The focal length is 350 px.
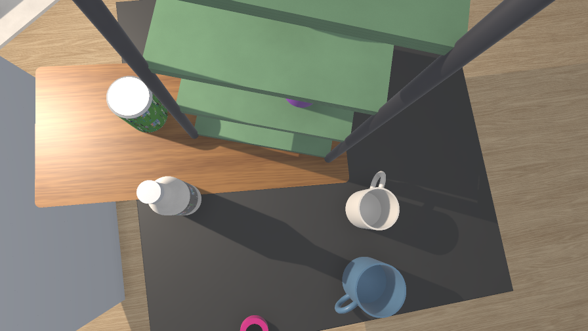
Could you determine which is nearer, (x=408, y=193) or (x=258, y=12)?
(x=258, y=12)

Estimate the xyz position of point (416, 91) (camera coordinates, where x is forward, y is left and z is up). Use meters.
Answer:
(0.306, -0.107, 0.064)

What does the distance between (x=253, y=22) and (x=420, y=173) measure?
1.611 ft

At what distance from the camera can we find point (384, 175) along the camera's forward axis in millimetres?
647

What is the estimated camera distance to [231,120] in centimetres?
53.9

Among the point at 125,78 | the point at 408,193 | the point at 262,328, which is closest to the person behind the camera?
the point at 125,78

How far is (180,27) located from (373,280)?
557 mm

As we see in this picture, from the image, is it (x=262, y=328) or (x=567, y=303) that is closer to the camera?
(x=262, y=328)

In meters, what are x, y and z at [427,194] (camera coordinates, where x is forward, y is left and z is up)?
(0.727, -0.276, -0.060)

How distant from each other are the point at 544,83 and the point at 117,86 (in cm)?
191.2

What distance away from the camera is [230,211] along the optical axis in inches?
26.86

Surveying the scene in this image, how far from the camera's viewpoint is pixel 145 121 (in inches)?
24.23

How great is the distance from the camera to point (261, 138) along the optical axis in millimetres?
694

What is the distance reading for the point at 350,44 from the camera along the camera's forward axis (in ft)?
1.32

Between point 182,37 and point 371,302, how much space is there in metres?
0.57

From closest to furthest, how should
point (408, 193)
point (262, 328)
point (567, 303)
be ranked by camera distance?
point (262, 328) < point (408, 193) < point (567, 303)

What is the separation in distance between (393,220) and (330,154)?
0.539 ft

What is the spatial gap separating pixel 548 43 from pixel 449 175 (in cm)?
151.7

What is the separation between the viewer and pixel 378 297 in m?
0.68

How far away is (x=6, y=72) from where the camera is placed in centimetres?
87.9

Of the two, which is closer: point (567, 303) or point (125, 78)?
point (125, 78)

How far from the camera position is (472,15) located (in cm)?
172.9

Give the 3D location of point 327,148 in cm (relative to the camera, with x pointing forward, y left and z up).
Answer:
(70.5, -6.6, 3.5)
